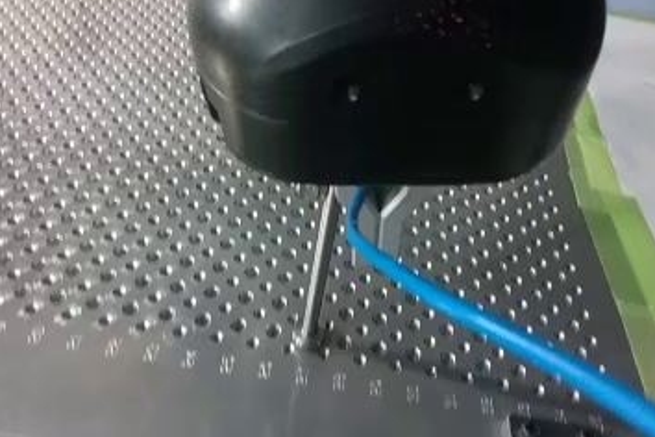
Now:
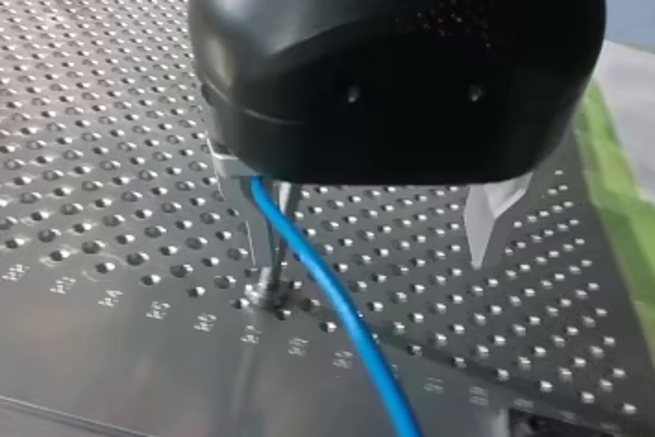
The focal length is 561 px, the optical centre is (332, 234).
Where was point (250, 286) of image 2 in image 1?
[295, 332]
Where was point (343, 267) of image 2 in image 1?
[366, 303]
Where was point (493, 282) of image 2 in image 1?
[493, 299]
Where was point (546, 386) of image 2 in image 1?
[541, 390]
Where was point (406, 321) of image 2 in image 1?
[423, 345]
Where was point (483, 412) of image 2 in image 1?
[491, 420]
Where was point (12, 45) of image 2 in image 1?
[52, 120]
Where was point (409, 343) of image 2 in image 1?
[428, 366]
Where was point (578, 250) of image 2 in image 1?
[565, 256]
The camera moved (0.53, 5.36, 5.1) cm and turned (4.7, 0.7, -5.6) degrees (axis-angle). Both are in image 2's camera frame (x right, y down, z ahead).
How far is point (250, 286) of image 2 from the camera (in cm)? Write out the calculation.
In image 1: (295, 332)
Lens distortion: small
With the camera's turn undone = (295, 332) rotated by (-4.7, -0.7, 5.6) degrees = (276, 376)
Parallax in y = 376 - 286 = 90 px
Pixels from centre = 376 - 234 = 142 px
Depth = (focal length * move down - pixels from centre * move ahead) / parallax = (561 * 5.36 - 142 * 5.1) / 90 = (3006.96 - 724.2) / 90 = 2282.76 / 90 = 25.4 cm
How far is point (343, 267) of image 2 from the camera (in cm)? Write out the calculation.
In image 1: (366, 303)
Lens distortion: small
With the camera's turn undone = (366, 303) rotated by (-4.7, -0.7, 5.6) degrees = (350, 353)
Parallax in y = 353 - 267 = 86 px
Pixels from centre = 353 - 234 = 119 px
Depth = (focal length * move down - pixels from centre * move ahead) / parallax = (561 * 5.36 - 119 * 5.1) / 86 = (3006.96 - 606.9) / 86 = 2400.06 / 86 = 27.9 cm
